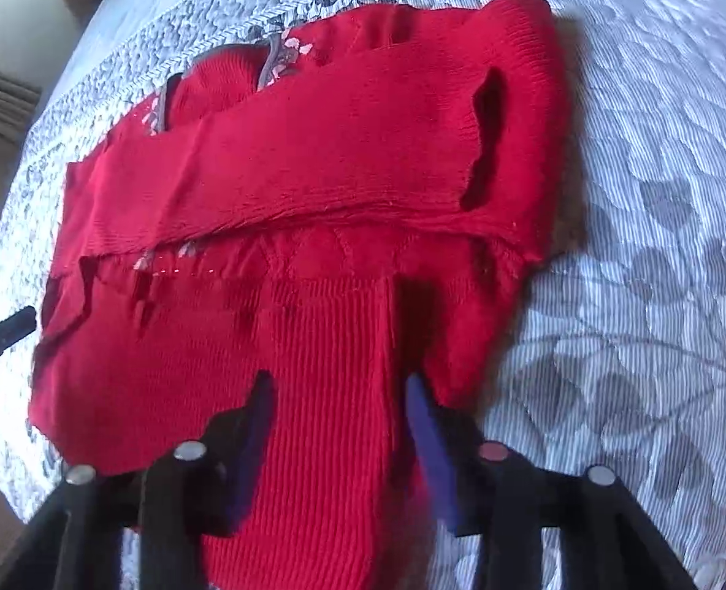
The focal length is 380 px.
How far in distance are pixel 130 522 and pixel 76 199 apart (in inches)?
16.11

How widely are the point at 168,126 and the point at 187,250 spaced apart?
0.506 ft

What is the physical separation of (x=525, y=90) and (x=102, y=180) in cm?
36.0

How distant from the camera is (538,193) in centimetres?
12.7

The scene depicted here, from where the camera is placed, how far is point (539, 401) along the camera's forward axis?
12.5cm

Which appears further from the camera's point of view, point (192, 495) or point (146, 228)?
point (146, 228)

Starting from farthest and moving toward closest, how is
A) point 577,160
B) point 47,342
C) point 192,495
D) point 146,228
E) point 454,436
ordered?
point 47,342 > point 146,228 > point 577,160 > point 454,436 > point 192,495

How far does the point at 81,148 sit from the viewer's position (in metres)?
0.379

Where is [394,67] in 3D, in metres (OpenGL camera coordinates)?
(0.020, 0.129, -0.186)

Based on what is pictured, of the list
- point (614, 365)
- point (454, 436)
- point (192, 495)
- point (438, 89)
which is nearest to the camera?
point (192, 495)

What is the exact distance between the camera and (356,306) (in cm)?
16.1

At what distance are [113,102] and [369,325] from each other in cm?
47.5

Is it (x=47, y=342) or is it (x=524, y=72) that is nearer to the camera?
(x=524, y=72)

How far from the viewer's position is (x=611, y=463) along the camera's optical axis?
10.5cm

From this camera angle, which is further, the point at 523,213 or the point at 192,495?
the point at 523,213

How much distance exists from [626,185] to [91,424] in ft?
1.175

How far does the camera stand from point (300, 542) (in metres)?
0.133

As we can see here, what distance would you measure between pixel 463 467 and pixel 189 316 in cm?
18.6

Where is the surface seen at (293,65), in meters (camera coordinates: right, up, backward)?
(-0.048, 0.165, -0.231)

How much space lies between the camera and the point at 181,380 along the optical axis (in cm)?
19.7

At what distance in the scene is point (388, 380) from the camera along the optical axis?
14.3cm

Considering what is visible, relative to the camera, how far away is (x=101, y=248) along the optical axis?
271 mm

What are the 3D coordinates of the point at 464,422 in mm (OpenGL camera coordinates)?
(27, -33, -92)
